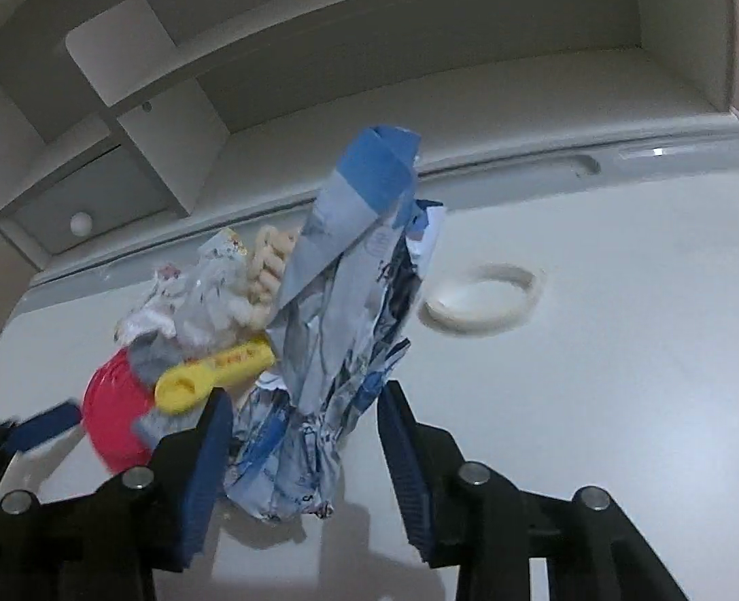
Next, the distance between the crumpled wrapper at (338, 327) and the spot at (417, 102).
about 30.6 centimeters
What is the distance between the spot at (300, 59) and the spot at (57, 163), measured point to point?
about 26.0 centimeters
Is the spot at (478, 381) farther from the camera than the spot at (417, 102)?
no
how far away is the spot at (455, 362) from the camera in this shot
about 18.7 centimeters
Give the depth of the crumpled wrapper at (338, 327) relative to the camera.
about 9.9 centimeters
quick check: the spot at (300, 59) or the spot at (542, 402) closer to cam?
the spot at (542, 402)
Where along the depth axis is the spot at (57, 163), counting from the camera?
about 29.9 centimeters
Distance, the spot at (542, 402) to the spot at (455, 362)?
about 4.5 centimeters
